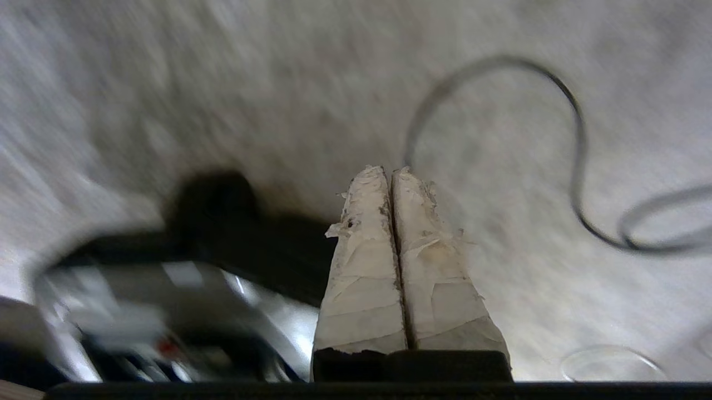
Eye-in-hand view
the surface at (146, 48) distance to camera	488mm
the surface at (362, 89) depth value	469mm
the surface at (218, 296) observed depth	349mm
